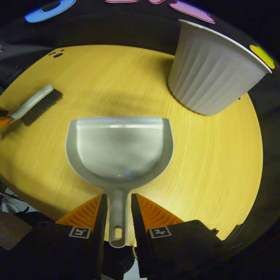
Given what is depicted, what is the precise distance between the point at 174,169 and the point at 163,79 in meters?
0.306

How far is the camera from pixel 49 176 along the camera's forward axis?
8.12 inches

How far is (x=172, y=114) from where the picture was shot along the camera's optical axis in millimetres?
305

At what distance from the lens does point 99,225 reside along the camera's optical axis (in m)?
0.074

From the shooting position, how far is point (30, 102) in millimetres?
198

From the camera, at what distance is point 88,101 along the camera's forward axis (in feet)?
0.951

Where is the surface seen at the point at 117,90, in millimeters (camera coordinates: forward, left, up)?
(313, 57, 155)

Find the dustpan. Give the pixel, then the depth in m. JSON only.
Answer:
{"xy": [118, 149], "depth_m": 0.208}

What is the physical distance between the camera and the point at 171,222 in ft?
0.270

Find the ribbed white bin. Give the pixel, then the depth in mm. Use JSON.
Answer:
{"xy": [211, 73], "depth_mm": 183}

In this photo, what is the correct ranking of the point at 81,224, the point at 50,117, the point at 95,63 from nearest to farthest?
the point at 81,224
the point at 50,117
the point at 95,63

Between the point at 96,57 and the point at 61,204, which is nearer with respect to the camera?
the point at 61,204

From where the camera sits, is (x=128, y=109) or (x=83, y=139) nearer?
(x=83, y=139)

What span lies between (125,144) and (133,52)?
484 millimetres

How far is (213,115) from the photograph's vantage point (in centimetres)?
32.4

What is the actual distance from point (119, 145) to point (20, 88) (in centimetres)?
51.9

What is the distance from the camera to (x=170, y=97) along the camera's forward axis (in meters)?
0.327

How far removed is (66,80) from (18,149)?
0.294 m

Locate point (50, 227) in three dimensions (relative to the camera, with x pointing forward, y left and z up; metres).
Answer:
(0.050, 0.060, -0.073)
